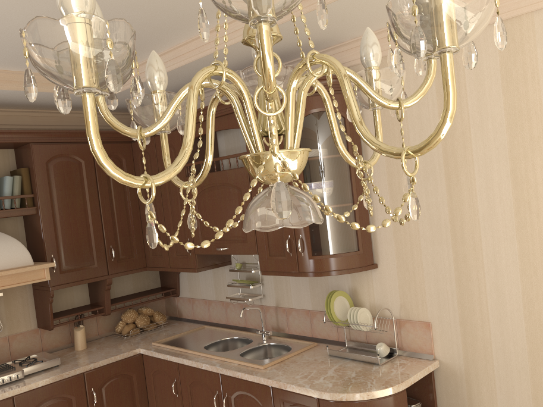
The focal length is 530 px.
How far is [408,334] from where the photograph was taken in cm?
271

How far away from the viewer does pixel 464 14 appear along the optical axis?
44 centimetres

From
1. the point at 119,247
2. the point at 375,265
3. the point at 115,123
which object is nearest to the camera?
the point at 115,123

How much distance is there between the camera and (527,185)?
2230 millimetres

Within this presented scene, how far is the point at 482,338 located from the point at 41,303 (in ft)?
8.97

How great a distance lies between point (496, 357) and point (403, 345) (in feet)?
1.60

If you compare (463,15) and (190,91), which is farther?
(190,91)

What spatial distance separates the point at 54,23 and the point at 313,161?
2333mm

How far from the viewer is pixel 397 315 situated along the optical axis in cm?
275

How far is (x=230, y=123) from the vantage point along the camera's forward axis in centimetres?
310

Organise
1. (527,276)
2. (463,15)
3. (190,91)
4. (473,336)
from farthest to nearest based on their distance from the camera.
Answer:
(473,336) > (527,276) > (190,91) > (463,15)

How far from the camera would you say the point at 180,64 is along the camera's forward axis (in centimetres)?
291

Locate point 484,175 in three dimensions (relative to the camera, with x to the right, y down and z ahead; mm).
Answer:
(961, -127, 2360)

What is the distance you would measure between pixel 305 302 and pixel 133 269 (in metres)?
1.35

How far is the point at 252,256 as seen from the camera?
3.52 metres

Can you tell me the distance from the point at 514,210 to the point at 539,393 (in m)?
0.81

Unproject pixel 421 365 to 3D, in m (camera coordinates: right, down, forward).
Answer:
(0.73, 0.79, 2.56)

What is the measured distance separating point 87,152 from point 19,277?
945 mm

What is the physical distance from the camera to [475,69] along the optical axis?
235cm

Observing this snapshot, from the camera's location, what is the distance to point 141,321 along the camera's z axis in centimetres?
385

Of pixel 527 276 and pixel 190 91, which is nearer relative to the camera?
pixel 190 91

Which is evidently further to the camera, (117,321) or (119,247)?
(117,321)

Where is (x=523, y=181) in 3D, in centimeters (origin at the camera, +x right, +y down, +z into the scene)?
(108, -10, 224)
